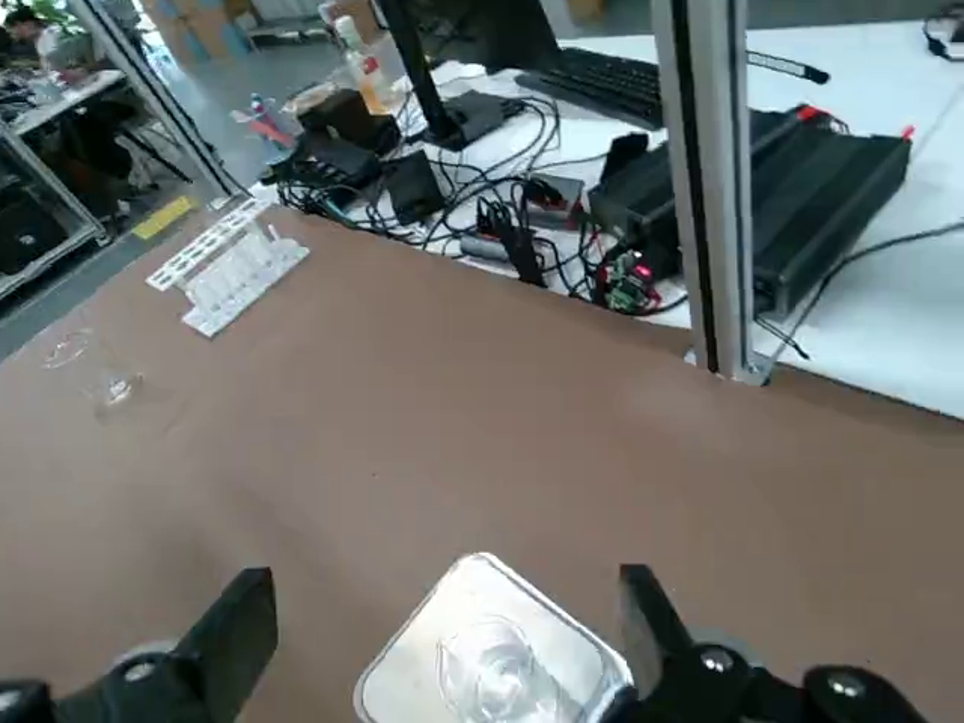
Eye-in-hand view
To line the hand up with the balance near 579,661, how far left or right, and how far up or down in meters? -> That's 0.071 meters to the right and 0.171 meters down.
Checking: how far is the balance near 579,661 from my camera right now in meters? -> The depth is 0.388 meters.
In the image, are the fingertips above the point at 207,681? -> Yes.
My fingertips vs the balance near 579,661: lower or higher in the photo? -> The fingertips are higher in the photo.
